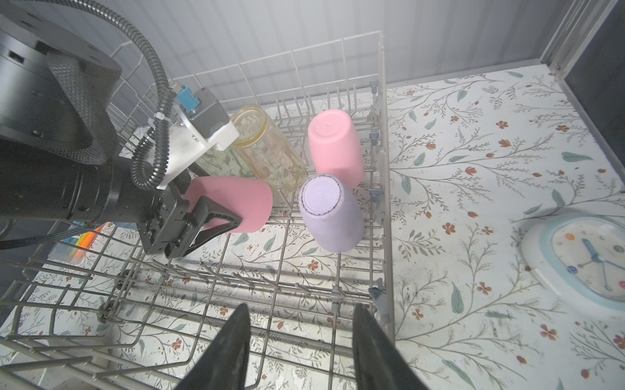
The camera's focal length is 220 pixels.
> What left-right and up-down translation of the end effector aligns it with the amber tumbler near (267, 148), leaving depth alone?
I'd say 4.0cm left and 0.5cm up.
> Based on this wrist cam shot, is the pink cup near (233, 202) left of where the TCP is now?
yes
